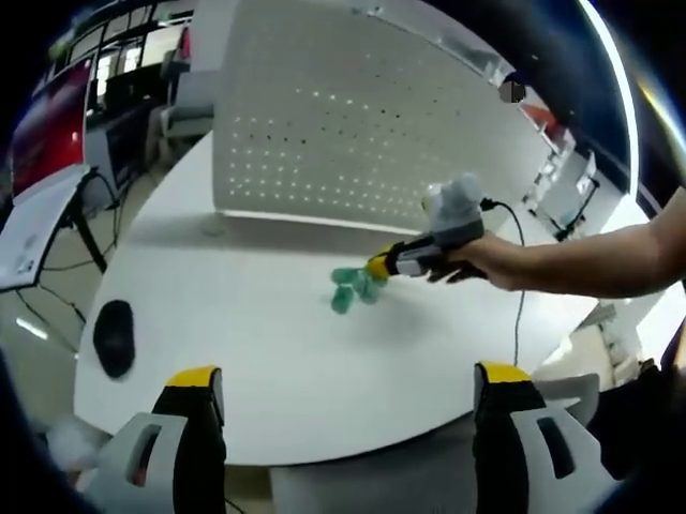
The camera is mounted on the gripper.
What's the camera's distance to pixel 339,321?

30.0 cm

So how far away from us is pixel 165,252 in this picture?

27.9 cm

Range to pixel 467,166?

38.5 cm

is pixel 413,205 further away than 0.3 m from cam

Yes

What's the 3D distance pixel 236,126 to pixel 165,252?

22.1 cm

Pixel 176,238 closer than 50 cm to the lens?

Yes

